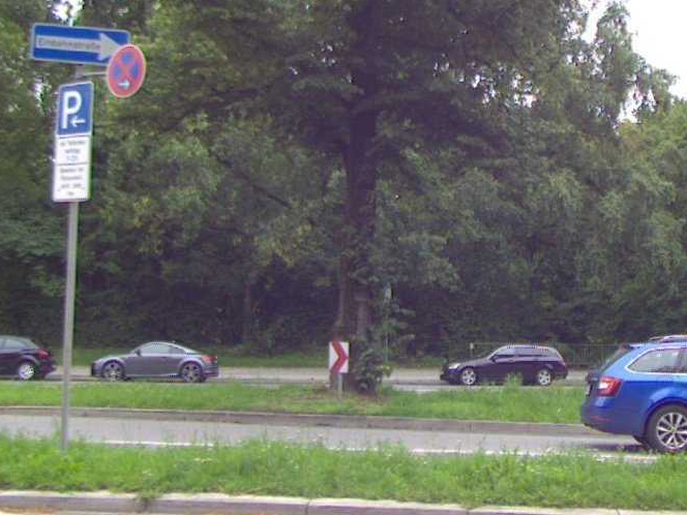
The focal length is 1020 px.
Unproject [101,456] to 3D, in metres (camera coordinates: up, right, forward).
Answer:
(-1.51, -1.88, 8.12)

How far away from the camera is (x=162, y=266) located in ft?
152

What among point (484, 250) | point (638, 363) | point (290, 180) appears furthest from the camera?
point (290, 180)

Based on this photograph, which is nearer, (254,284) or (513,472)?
(513,472)

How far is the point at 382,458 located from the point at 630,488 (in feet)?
6.40

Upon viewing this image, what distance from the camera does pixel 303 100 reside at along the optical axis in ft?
59.7

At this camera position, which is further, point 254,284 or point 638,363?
point 254,284

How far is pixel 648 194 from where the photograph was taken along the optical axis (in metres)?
39.5

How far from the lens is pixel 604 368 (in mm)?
12785

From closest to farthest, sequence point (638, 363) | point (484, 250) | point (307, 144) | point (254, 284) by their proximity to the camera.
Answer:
point (638, 363), point (307, 144), point (484, 250), point (254, 284)

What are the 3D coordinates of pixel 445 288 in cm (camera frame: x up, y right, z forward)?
(-130, 452, 4438)

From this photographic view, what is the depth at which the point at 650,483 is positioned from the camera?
24.2 ft

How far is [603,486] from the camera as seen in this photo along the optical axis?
7.43m

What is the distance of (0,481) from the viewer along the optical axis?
7.83 meters

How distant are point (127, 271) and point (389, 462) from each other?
38.5m

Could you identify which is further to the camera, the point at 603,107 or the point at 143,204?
the point at 603,107

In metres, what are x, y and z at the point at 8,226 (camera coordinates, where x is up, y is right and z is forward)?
(1.16, -13.75, 43.58)

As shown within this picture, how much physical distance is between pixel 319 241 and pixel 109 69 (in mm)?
38820

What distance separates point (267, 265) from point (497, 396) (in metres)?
29.4

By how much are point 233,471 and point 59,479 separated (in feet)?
4.23

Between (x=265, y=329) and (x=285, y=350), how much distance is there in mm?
1210

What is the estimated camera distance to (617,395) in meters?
12.7

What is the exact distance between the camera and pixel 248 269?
139ft
